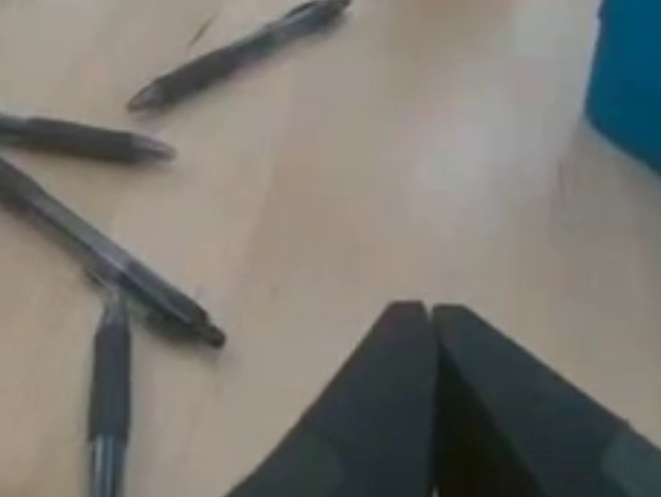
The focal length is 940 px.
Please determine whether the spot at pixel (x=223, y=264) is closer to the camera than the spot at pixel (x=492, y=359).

No.

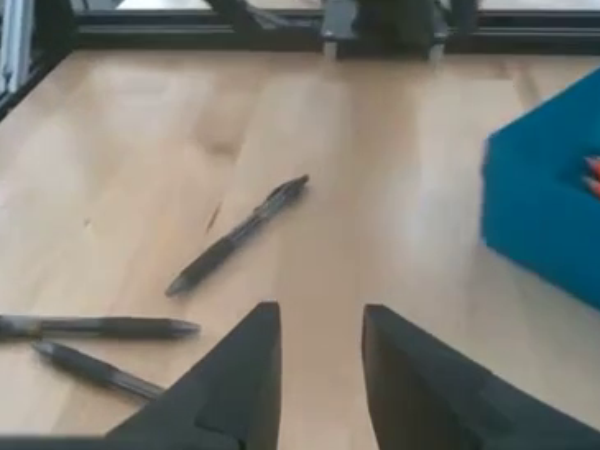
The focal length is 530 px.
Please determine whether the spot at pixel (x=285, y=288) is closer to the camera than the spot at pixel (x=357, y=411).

No.

